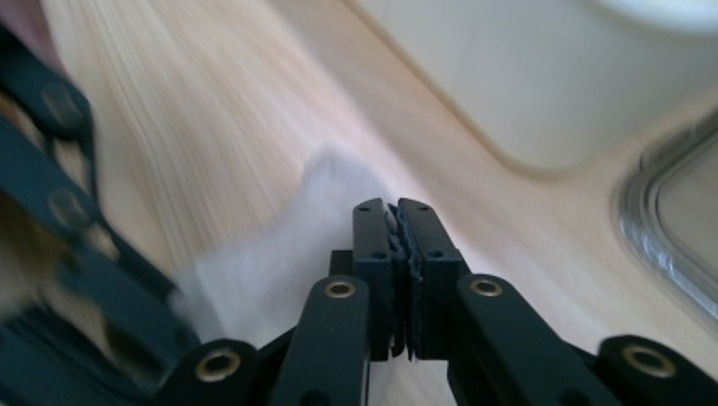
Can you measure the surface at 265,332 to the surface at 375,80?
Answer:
Roughly 5.3 inches in a straight line.
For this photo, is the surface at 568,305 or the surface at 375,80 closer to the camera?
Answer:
The surface at 568,305, it seems.
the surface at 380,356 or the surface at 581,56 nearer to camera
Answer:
The surface at 380,356.
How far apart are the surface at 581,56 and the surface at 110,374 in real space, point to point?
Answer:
About 5.9 inches apart.
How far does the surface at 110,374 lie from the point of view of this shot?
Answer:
Its depth is about 3.4 inches.
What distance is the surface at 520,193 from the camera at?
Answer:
6.1 inches.
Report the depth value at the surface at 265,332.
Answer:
I'd say 3.9 inches.
